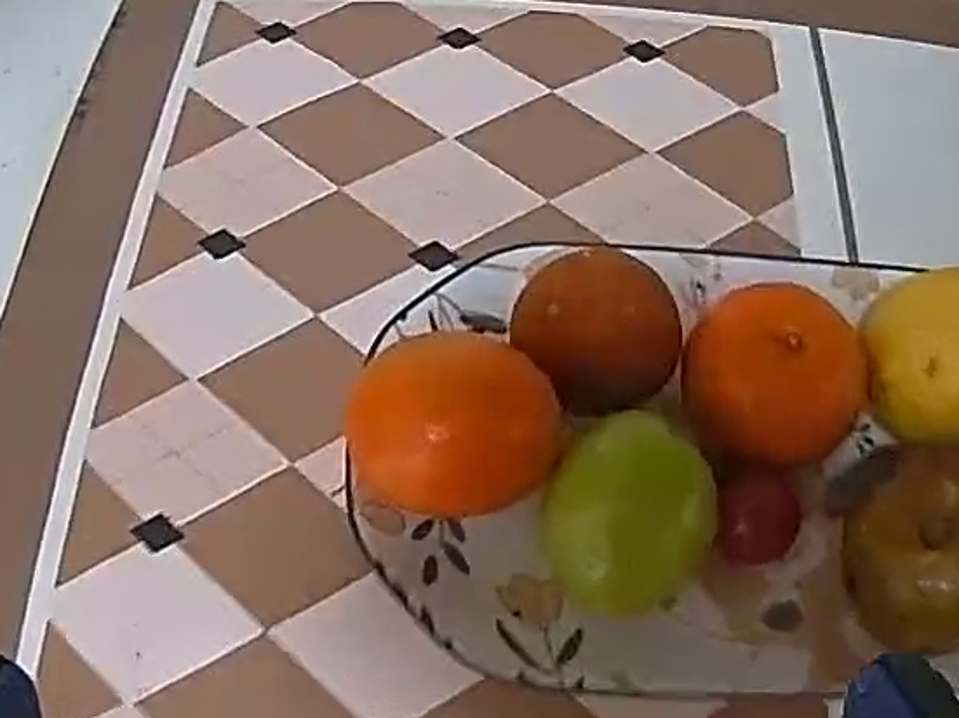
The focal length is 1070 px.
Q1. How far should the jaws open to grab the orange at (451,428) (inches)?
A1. approximately 2.5 inches

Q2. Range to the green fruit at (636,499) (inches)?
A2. approximately 11.7 inches

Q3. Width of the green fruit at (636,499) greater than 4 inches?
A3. no

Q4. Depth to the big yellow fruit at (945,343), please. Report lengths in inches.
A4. approximately 12.2 inches

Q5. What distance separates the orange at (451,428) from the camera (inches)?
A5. approximately 11.7 inches

